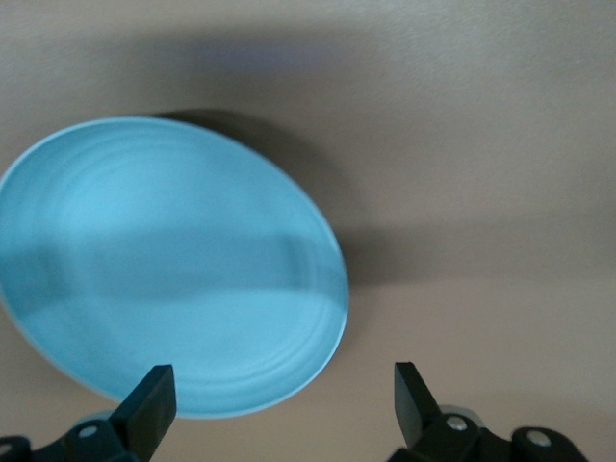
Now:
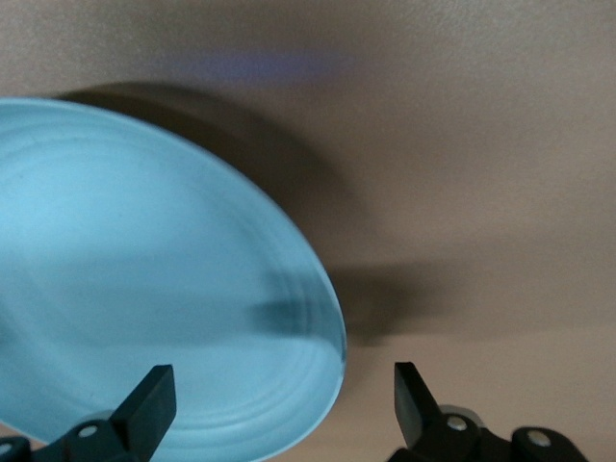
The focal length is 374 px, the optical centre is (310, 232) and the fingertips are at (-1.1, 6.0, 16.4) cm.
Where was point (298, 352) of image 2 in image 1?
[306, 314]
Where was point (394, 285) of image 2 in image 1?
[385, 250]
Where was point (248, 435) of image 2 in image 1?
[261, 386]
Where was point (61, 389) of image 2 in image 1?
[107, 347]
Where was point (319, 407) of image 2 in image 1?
[320, 359]
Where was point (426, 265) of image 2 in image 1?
[409, 235]
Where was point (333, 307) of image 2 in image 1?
[341, 267]
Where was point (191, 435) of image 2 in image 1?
[212, 389]
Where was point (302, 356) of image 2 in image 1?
[310, 318]
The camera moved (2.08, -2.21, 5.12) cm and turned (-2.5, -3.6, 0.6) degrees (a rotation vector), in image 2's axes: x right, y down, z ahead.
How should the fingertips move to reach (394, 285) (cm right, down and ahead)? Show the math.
In image 1: (385, 250)
Lens distortion: small
Without the rotation = (385, 250) rotated by (2.5, 3.6, -0.6) degrees = (410, 233)
Disparity in y = 233 - 285 = -52 px
Pixels from centre = 233 - 232 = 1 px
Depth = (focal length * move down - pixels from centre * move ahead) / disparity = (374 * (-2.21) - 1 * 5.12) / (-52) = (-826.54 - 5.12) / (-52) = -831.66 / (-52) = 16.0 cm
Right of the camera = (x - centre x) * depth / focal length = (394 - 310) * 16.0 / 374 = 3.6 cm
Down from the camera = (y - centre y) * depth / focal length = (285 - 232) * 16.0 / 374 = 2.3 cm
From the fingertips = (right, down, depth) - fingertips = (3.6, 2.3, 16.0) - (-1.1, 6.0, 16.4) = (4.7, -3.7, -0.4) cm
Would closing now pinch that exact spot? no
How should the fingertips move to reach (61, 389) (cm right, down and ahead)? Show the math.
In image 1: (107, 347)
Lens distortion: small
Without the rotation = (107, 347) rotated by (2.5, 3.6, -0.6) degrees = (140, 328)
Disparity in x = 140 - 61 = 79 px
Pixels from centre = 140 - 310 = -170 px
Depth = (focal length * move right - pixels from centre * move ahead) / disparity = (374 * 2.08 - (-170) * 5.12) / 79 = (777.92 - (-870.4)) / 79 = 1648.32 / 79 = 20.9 cm
Right of the camera ~ -14.1 cm
Down from the camera ~ 8.9 cm
From the fingertips = (right, down, depth) - fingertips = (-14.1, 8.9, 20.9) - (-1.1, 6.0, 16.4) = (-13.0, 2.9, 4.5) cm
Would closing now pinch that exact spot? no
